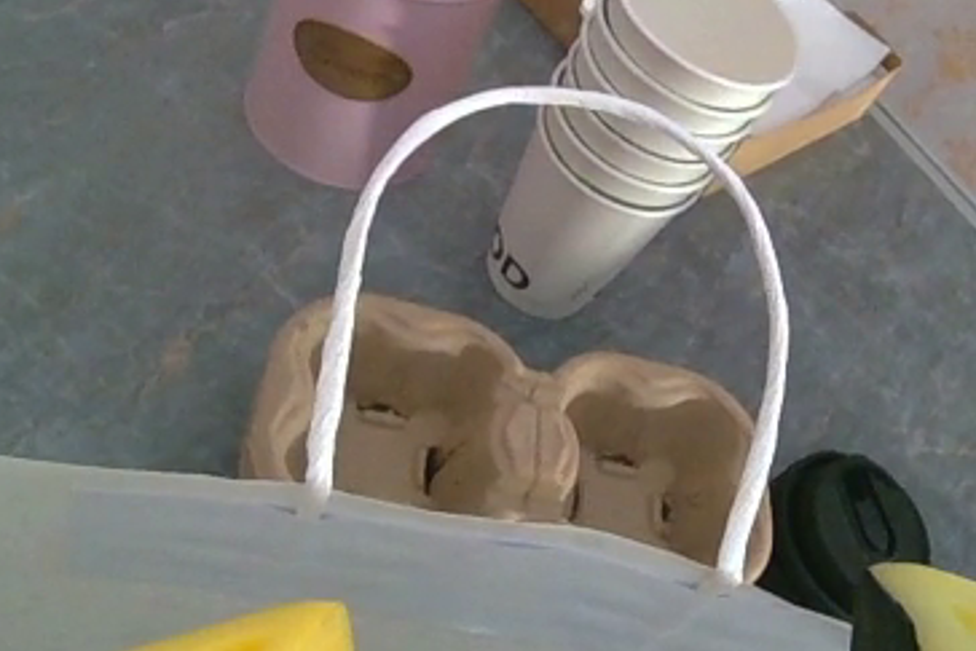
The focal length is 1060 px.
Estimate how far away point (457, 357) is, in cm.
43.9
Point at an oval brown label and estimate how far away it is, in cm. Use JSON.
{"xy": [341, 60], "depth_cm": 49.2}
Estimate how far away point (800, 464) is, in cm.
52.8
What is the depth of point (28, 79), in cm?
51.9
